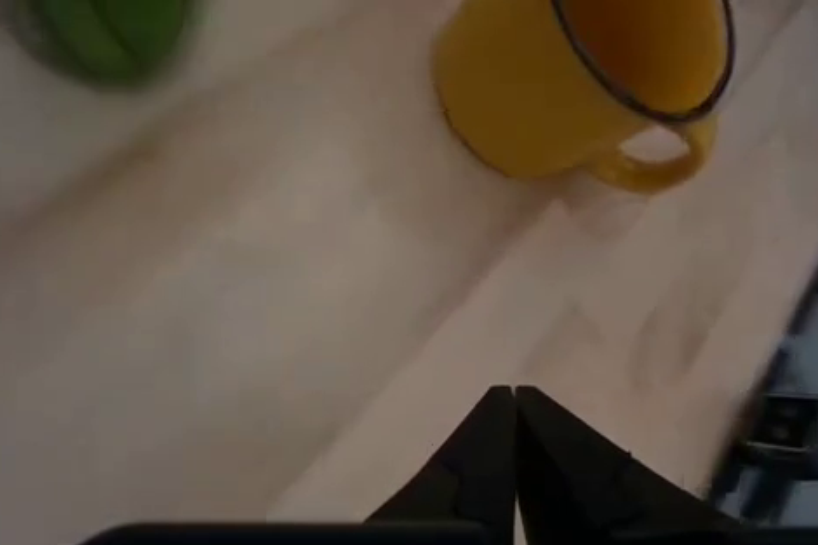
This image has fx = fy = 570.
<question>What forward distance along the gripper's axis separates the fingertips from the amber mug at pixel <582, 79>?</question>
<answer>~15.1 centimeters</answer>
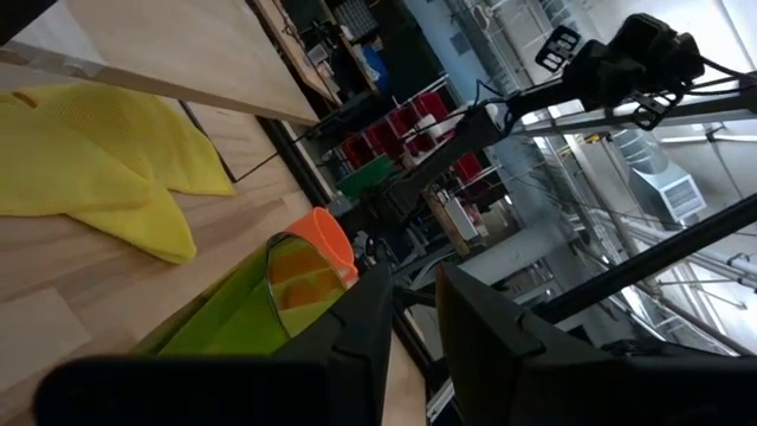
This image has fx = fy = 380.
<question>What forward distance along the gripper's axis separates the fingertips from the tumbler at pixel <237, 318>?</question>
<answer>~4.8 centimeters</answer>
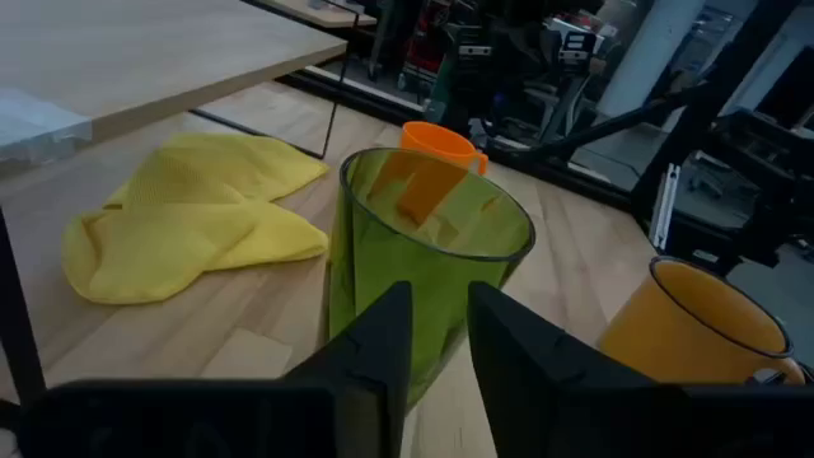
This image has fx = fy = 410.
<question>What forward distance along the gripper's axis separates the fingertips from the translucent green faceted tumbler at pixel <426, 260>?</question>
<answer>~4.4 centimeters</answer>
